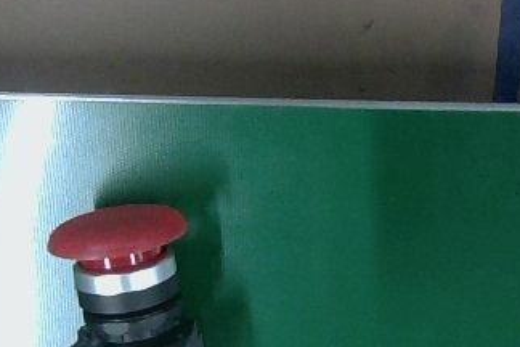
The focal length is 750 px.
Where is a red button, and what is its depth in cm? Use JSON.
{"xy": [122, 238], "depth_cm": 20.6}
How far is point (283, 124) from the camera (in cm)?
22.4
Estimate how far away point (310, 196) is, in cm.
22.9
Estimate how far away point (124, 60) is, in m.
0.29
